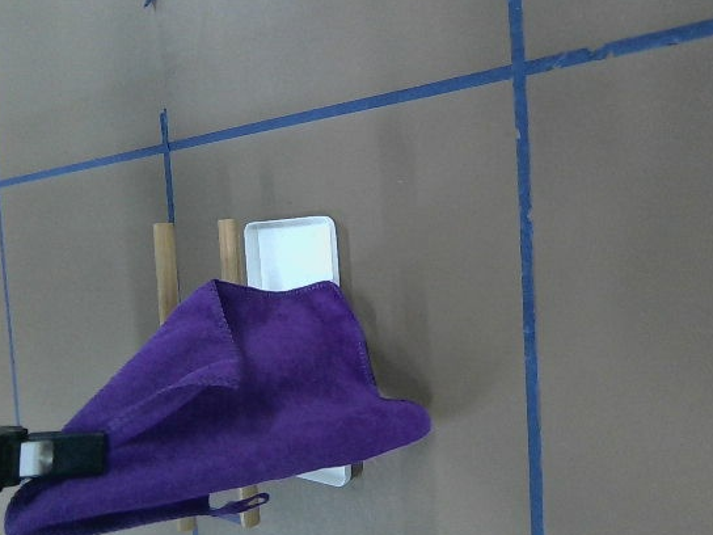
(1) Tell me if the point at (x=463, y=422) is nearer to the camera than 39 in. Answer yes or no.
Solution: Yes
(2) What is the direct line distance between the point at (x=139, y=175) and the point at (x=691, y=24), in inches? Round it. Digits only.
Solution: 22
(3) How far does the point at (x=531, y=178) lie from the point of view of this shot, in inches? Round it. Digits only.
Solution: 17
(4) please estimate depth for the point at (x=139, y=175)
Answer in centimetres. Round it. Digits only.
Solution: 71
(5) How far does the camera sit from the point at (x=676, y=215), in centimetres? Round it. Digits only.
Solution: 38
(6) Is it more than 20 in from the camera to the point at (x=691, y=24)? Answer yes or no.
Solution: No
